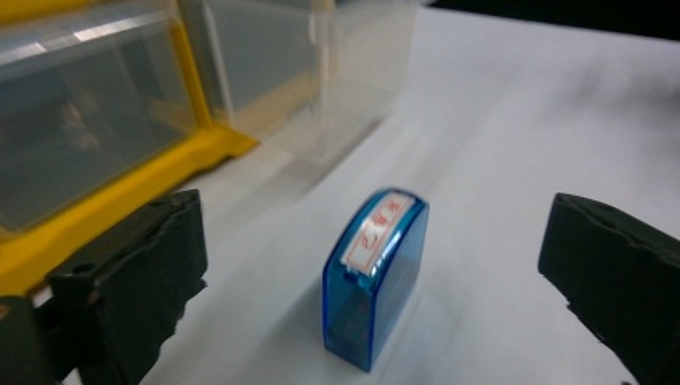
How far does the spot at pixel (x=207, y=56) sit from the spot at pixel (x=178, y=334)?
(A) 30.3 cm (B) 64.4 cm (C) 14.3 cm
(C)
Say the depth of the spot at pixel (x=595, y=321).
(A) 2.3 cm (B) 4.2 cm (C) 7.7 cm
(C)
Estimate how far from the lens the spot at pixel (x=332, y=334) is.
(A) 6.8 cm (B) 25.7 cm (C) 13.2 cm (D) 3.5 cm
(C)
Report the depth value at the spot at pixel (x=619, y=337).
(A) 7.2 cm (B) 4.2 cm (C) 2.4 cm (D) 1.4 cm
(A)
